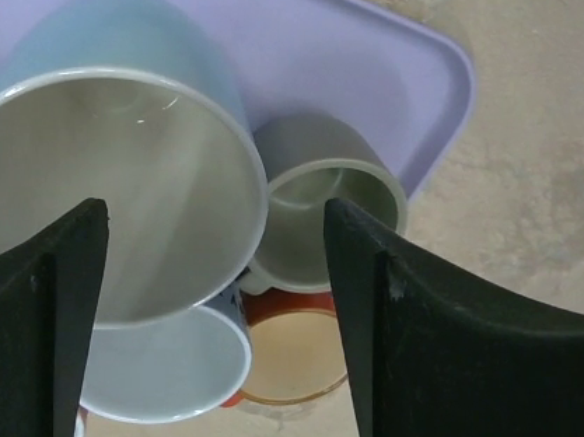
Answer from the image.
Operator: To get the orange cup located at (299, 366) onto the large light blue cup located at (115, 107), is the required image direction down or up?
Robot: up
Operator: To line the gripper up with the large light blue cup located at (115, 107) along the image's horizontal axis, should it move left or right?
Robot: left
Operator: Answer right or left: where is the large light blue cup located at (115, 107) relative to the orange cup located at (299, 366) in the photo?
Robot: left
